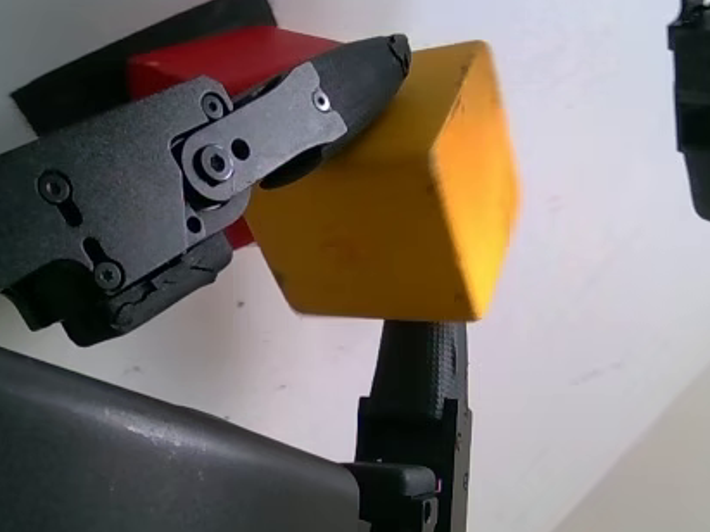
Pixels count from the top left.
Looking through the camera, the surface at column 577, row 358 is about 522 mm away.
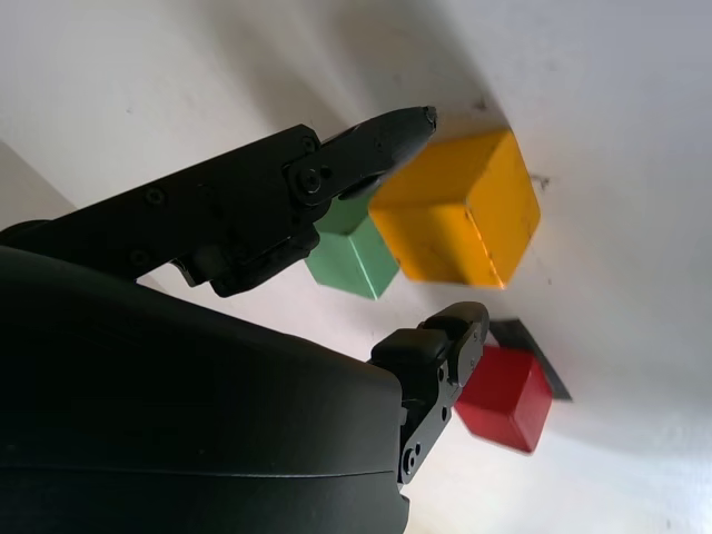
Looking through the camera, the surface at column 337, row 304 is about 382 mm away.
